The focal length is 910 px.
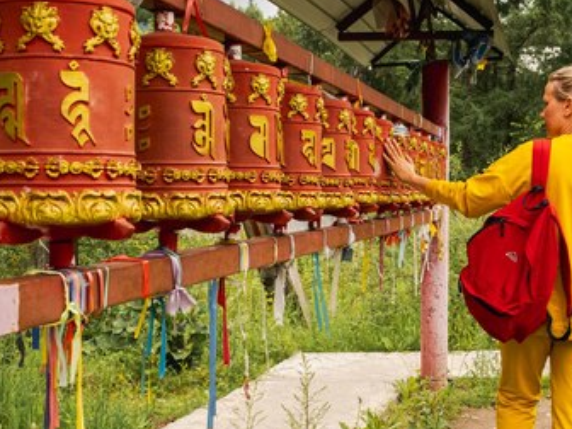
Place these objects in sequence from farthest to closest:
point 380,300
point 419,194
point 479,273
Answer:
point 380,300, point 419,194, point 479,273

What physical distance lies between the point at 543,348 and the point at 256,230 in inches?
42.2

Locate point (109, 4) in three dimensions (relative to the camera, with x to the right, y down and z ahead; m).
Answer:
(-0.25, -0.29, 1.31)

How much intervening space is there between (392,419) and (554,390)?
1492 mm

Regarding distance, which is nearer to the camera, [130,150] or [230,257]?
[130,150]

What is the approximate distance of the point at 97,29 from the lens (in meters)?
1.29

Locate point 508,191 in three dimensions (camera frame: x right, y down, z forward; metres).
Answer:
(0.72, -0.07, 2.95)

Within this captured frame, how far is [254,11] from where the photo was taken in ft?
90.3

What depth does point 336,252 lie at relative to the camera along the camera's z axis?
3173mm

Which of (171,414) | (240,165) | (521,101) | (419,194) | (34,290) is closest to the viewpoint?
(34,290)

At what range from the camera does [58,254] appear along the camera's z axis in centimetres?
139

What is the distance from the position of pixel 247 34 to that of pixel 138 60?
432 millimetres

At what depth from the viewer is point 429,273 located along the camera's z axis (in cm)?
538

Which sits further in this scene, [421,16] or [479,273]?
[421,16]

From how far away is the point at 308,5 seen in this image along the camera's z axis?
192 inches

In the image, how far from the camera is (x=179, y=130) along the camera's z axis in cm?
161

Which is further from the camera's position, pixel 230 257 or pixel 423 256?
pixel 423 256

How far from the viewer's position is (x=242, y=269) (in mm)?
2006

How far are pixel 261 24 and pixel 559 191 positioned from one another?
1295 millimetres

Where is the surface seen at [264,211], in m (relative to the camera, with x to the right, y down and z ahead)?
(-0.05, -0.01, 2.00)

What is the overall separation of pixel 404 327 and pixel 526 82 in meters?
15.2

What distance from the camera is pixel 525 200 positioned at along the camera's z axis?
2914 millimetres

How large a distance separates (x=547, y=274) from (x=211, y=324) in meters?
1.37
